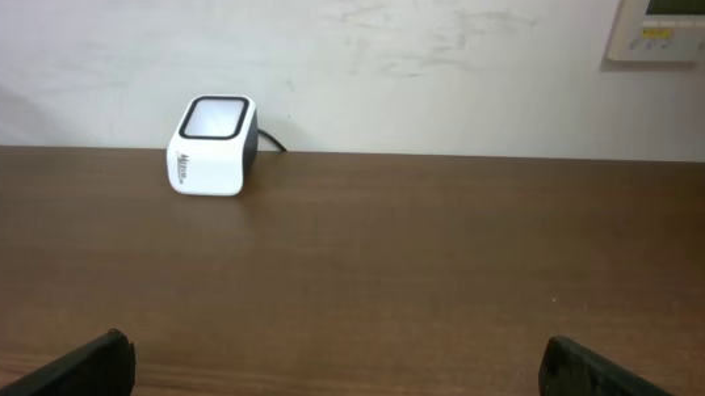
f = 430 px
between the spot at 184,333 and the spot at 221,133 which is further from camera The spot at 221,133
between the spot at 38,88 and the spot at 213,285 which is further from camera The spot at 38,88
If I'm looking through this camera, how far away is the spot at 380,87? About 58.9 centimeters
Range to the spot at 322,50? About 56.5 centimeters
